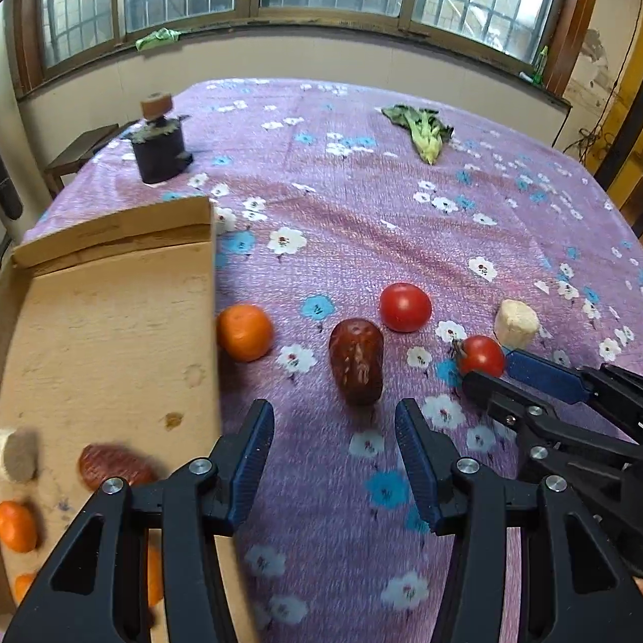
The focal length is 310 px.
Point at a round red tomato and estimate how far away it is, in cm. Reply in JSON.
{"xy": [406, 308], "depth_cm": 17.9}
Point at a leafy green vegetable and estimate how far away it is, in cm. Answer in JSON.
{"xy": [428, 133], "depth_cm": 33.4}
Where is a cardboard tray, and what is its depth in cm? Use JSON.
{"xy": [95, 342], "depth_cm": 16.2}
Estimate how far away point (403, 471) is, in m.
0.15
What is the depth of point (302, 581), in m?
0.11
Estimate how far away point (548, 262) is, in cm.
24.3
